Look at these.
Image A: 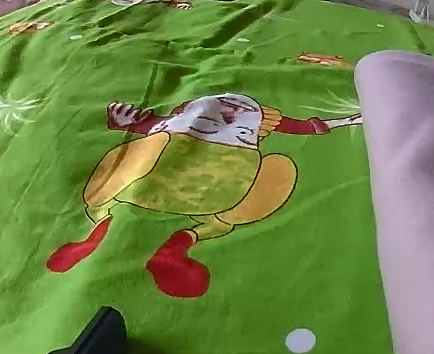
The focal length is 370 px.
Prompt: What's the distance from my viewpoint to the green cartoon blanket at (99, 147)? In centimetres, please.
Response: 19.7

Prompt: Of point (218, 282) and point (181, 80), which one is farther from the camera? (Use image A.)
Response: point (181, 80)

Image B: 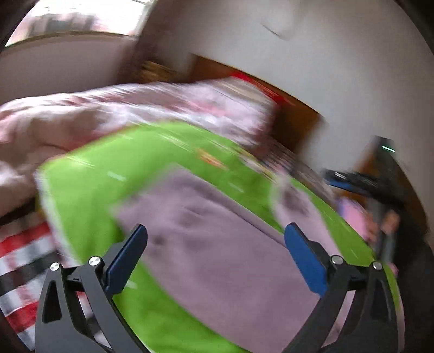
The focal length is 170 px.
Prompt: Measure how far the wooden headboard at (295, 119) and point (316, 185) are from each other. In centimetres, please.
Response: 63.4

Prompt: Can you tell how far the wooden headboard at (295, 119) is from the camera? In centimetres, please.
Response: 136.4

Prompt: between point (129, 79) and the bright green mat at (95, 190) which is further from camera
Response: point (129, 79)

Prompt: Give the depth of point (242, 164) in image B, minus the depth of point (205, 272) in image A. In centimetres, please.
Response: 22.5

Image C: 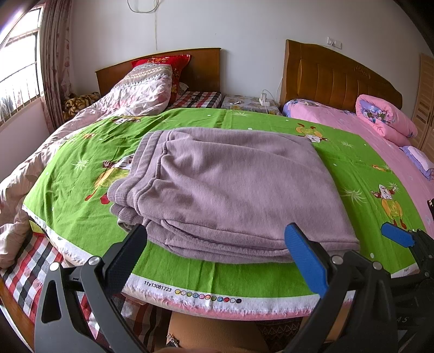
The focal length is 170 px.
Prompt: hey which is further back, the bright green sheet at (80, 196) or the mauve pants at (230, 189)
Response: bright green sheet

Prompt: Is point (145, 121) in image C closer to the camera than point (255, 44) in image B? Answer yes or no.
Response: yes

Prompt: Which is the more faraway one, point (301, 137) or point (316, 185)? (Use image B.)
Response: point (301, 137)

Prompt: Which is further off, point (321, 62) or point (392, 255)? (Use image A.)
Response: point (321, 62)

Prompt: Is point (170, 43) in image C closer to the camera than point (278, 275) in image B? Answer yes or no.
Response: no

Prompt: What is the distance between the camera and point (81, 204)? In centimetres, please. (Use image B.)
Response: 17.7

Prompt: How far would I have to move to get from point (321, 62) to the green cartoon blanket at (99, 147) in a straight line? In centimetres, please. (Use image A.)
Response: 19.2

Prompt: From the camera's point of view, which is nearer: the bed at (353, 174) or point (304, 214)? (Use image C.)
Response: point (304, 214)

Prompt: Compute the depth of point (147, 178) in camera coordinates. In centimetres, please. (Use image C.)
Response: 20.2

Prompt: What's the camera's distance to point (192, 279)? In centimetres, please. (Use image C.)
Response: 16.0

